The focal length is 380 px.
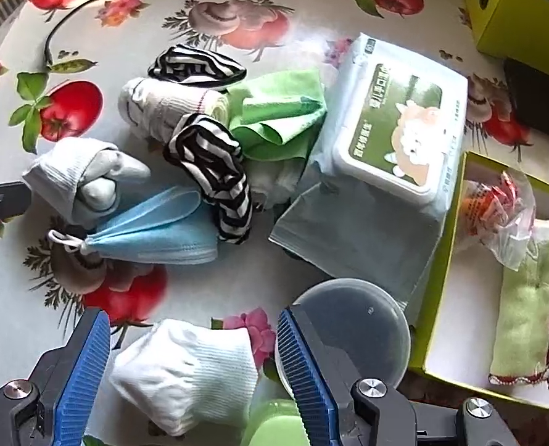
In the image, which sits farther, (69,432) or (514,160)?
(514,160)

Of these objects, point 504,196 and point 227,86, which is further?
point 227,86

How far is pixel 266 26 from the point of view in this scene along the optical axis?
1.053 ft

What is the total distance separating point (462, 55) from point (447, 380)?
292 millimetres

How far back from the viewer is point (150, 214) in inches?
9.19

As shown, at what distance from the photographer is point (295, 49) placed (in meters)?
0.312

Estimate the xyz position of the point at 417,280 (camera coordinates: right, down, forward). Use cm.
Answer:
(8.7, 3.4, 21.5)

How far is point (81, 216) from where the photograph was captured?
9.78 inches

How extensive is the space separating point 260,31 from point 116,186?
0.196 meters

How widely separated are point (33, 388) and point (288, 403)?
14.6 cm

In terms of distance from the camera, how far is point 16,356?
22.7 cm

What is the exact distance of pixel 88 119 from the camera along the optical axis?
0.951 feet

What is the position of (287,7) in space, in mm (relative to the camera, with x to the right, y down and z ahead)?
(22, -210, 331)

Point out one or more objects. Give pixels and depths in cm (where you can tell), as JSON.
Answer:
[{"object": "wipes pack", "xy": [390, 143], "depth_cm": 20.6}, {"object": "green towel", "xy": [525, 309]}, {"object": "crumpled wrapper", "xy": [495, 211], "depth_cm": 23.0}, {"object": "folded white sock", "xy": [186, 371], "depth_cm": 19.6}, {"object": "clear lidded tub", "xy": [353, 322]}]

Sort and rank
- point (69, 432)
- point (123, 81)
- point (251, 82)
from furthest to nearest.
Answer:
point (123, 81), point (251, 82), point (69, 432)

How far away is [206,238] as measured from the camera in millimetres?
239

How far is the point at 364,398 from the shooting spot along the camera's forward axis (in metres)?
0.081

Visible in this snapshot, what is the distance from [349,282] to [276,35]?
0.238 m
